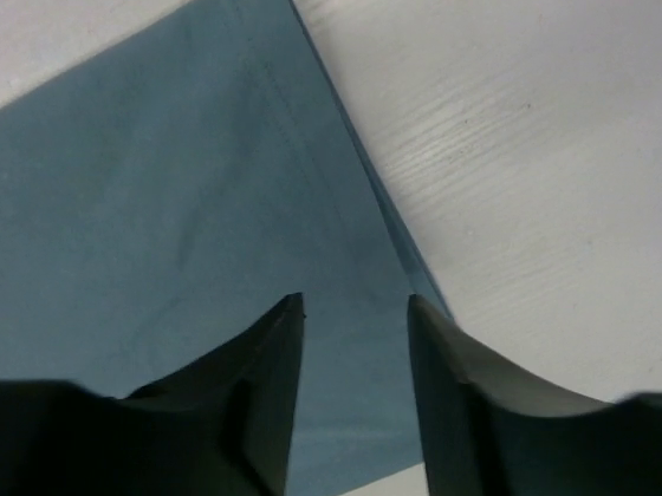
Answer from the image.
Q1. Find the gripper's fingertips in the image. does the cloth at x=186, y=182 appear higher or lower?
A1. higher

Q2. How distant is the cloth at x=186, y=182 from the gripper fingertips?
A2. 9.3 centimeters

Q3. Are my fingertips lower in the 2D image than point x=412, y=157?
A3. yes

